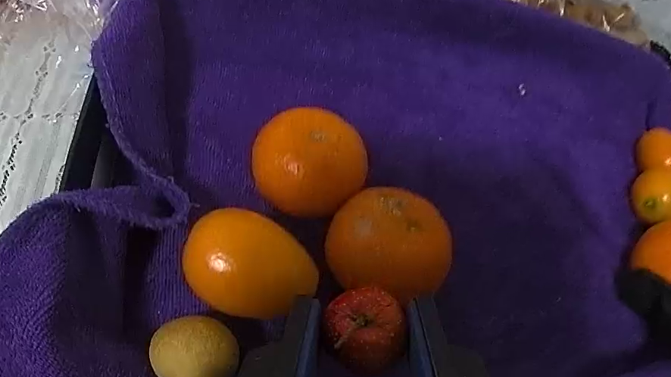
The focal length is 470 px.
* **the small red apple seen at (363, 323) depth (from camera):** 4.6 in.
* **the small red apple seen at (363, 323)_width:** 0.9 in.
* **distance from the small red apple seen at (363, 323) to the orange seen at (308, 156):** 2.3 in.
